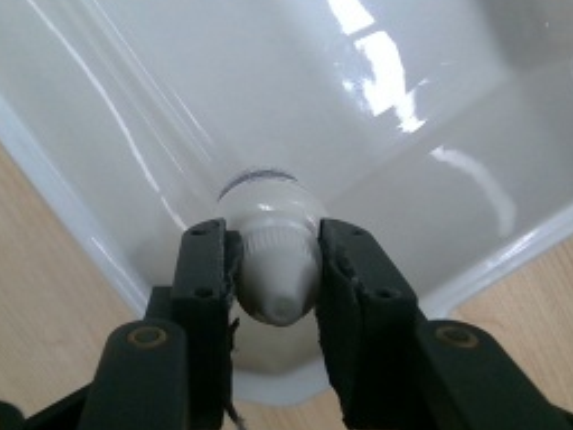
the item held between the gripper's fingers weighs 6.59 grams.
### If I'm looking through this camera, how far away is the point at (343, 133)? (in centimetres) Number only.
22.1

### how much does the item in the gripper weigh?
it weighs 6.59 grams.

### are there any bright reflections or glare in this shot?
yes, some bright glare

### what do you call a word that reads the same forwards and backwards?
it's called a palindrome.

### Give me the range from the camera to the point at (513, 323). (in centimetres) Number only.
23.8

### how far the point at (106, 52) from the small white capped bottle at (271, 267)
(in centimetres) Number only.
16.2

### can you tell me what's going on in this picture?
a black two-fingered gripper is holding a small whitish object with a ridged cap over a shiny white tray on a wooden surface.

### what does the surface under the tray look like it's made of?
it looks like light-colored wood or a wood-look laminate.

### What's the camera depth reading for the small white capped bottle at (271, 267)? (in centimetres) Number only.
9.6

